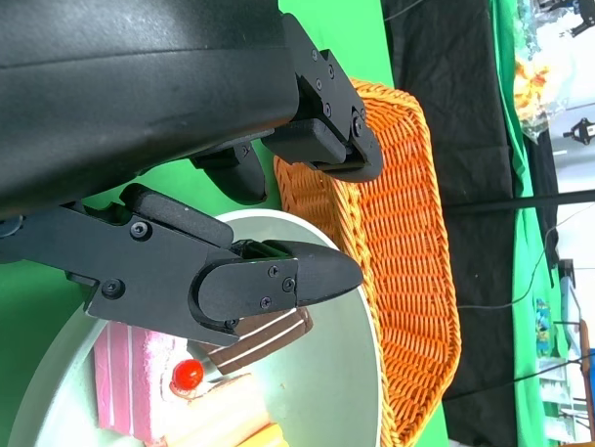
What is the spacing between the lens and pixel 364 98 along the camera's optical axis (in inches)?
12.59

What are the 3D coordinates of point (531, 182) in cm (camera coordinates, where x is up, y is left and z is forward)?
(9.8, -55.5, 88.7)

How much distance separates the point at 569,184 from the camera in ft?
5.20

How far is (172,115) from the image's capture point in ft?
0.23

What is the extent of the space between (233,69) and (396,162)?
37.6cm

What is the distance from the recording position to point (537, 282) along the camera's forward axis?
0.93 m

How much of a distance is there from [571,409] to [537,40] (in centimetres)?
85.8

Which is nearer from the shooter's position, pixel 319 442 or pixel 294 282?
pixel 294 282

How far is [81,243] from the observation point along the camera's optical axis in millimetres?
85

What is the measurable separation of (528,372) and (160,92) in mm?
1045

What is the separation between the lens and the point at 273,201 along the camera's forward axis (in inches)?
13.56

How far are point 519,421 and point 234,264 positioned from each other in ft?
3.43

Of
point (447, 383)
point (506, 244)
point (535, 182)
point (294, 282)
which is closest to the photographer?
point (294, 282)

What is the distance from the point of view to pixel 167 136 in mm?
70

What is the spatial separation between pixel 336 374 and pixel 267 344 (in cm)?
6.7

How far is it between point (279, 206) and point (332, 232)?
7.7cm

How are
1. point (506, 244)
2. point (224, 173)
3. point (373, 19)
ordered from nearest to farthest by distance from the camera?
point (224, 173) → point (373, 19) → point (506, 244)

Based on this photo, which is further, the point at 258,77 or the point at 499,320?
the point at 499,320

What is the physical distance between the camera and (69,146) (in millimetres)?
61

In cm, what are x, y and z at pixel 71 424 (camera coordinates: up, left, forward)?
(-9.2, 10.4, 17.6)

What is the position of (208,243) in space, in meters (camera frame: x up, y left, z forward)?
(-0.005, 0.024, 0.105)

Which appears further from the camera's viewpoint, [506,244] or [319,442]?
[506,244]

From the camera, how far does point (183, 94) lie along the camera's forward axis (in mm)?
69
